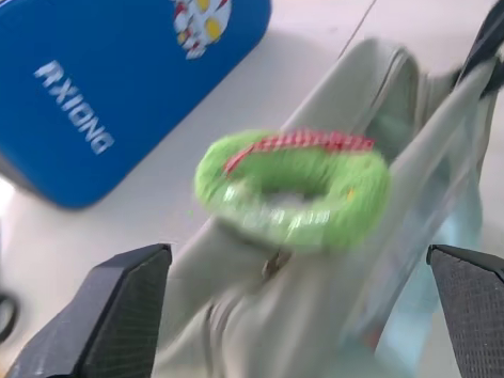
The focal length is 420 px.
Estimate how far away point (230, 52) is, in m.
0.480
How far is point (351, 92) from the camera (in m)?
0.211
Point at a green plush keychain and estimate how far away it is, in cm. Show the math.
Location: (336, 171)
Edge pixels: (195, 190), (388, 190)
Apparent size = 388 - 195 = 193 px
Actual size ≈ 6.9 cm
Depth = focal length · actual size / apparent size = 420 · 6.9 / 193 = 15.0 cm
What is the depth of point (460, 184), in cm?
20.3
